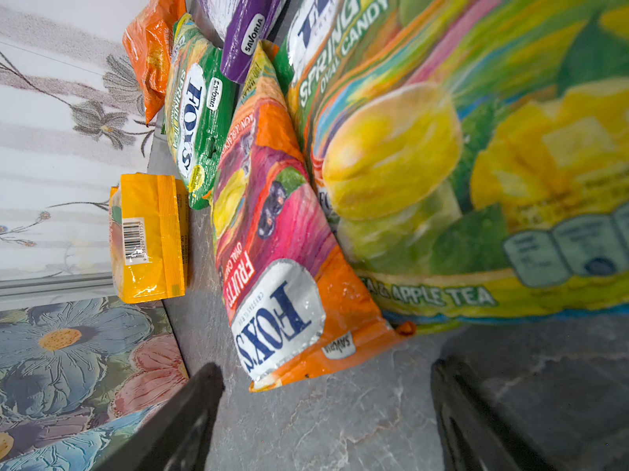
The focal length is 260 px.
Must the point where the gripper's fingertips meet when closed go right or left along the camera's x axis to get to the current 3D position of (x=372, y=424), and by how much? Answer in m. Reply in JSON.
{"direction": "right", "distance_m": 0.023}

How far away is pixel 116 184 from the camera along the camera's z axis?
622mm

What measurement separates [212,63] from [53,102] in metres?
0.45

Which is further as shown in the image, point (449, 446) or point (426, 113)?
point (449, 446)

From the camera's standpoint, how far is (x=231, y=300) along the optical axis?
0.489 ft

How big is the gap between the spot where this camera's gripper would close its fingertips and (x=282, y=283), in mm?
37

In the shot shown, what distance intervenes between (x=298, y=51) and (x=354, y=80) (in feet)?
0.22

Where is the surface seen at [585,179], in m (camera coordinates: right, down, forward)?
(0.047, -0.009, 0.045)

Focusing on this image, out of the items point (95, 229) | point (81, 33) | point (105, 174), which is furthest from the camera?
point (95, 229)

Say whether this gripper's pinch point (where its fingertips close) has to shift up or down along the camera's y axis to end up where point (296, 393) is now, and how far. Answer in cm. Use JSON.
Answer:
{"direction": "down", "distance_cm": 4.1}

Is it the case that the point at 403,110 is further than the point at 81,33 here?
No

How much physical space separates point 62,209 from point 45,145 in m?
0.17

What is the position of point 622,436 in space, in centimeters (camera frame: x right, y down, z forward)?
(7.4, 4.5, 6.3)

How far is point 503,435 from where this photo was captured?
66mm

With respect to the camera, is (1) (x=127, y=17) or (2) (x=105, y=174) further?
(2) (x=105, y=174)

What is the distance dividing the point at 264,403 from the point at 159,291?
0.589ft

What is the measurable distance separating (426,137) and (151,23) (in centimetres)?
42.0

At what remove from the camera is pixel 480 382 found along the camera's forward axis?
0.09m

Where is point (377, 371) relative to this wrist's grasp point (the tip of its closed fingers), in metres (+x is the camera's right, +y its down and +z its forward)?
(0.025, 0.008, 0.022)

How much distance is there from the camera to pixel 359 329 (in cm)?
9.1

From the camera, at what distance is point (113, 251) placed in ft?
1.13

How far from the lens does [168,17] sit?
0.33m

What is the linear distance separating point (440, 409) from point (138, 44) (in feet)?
1.64

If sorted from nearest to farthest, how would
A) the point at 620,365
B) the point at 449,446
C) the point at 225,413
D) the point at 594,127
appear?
the point at 594,127
the point at 620,365
the point at 449,446
the point at 225,413

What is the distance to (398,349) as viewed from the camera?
0.11 m

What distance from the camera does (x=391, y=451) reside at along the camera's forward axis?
113 mm

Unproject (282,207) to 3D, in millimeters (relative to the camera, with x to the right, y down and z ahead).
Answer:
(-13, -11, 107)
